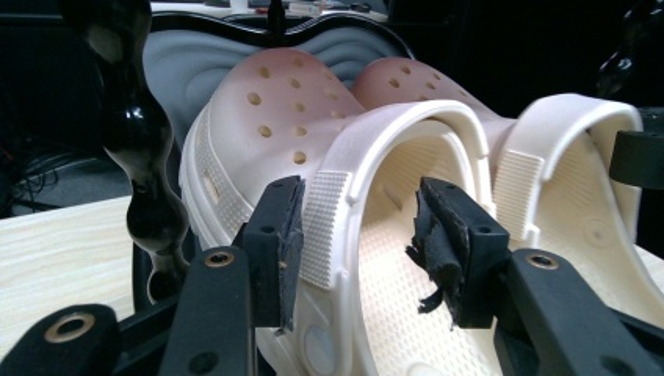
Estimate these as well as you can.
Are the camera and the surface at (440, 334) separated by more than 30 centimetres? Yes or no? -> no
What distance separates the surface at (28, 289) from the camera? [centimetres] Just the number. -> 31.1
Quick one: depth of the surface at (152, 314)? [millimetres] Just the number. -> 66
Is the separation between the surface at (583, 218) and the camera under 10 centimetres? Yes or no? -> no
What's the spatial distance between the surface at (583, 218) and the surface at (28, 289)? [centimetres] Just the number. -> 44.3
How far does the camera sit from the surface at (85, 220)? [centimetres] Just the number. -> 39.6
